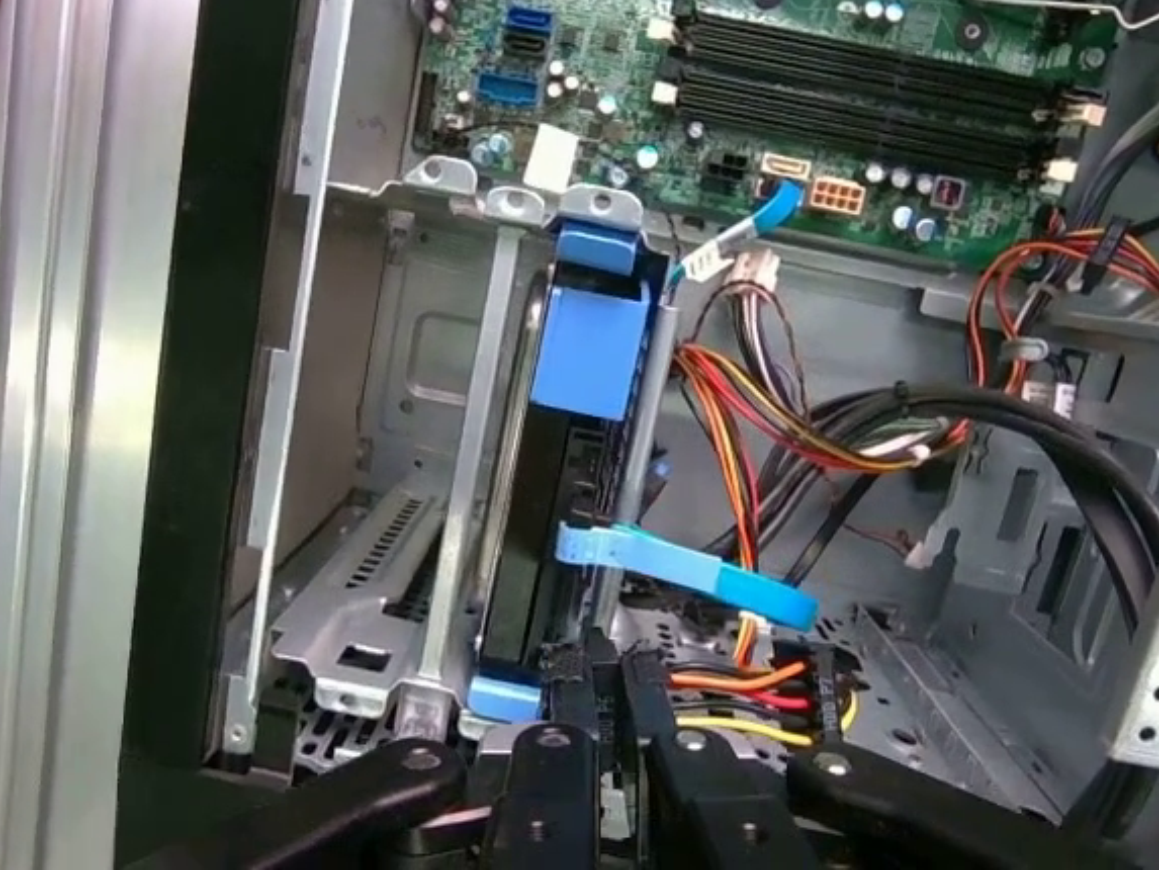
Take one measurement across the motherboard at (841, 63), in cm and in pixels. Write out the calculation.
True size ≈ 24.3 cm
Opposite edges: (427, 0), (1103, 103)
Size in the image = √((1103 − 427)² + (103 − 0)²) = 684 px
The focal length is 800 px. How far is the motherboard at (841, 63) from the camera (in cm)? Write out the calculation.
Depth = focal length × true size / size in the image = 800 × 24.3 / 684 = 28.4 cm
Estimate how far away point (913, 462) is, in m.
0.27
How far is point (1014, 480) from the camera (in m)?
0.27
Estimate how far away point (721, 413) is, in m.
0.27
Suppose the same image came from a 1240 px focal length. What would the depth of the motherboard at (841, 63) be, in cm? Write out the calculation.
Depth = focal length × true size / size in the image = 1240 × 24.3 / 684 = 44.1 cm
